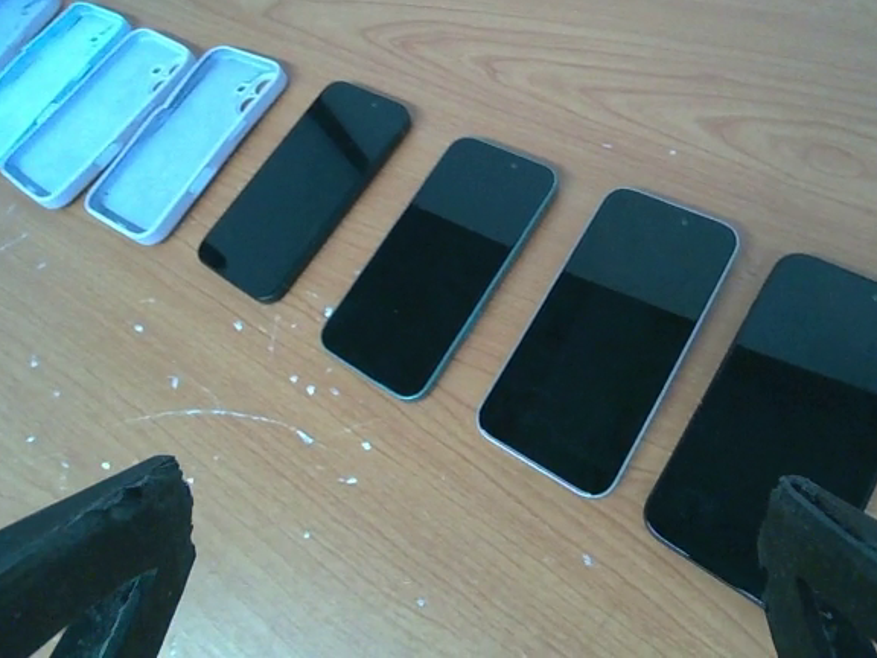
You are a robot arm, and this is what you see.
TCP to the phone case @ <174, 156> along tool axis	32.5 cm
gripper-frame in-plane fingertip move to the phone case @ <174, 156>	20.9 cm left; 3.3 cm down
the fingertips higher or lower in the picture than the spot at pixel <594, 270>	lower
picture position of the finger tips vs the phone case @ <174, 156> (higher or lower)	lower
